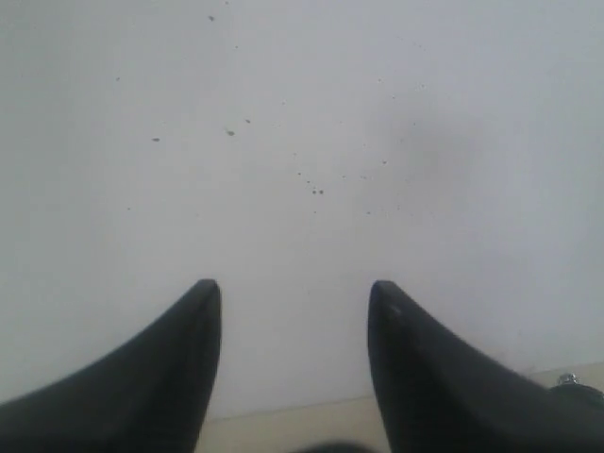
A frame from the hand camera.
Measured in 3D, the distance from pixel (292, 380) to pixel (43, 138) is 46.7 centimeters.
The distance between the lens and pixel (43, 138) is 59.8 centimeters.
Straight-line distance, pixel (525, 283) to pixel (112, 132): 60.5 centimeters.
